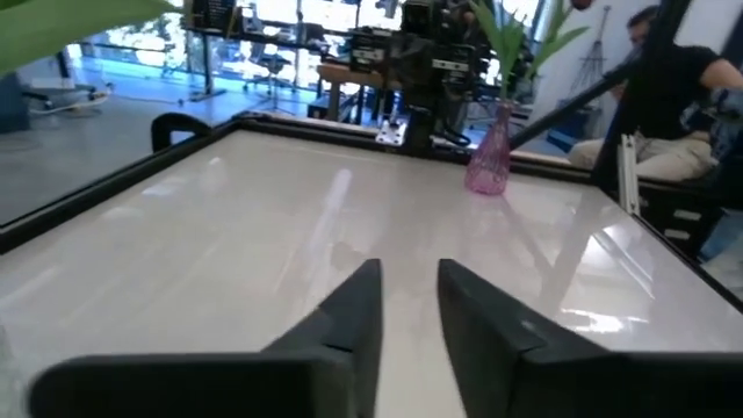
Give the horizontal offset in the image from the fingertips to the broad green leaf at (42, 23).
10.8cm left

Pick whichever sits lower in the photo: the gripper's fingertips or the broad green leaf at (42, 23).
the gripper's fingertips

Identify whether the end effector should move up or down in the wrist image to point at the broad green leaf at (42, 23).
up

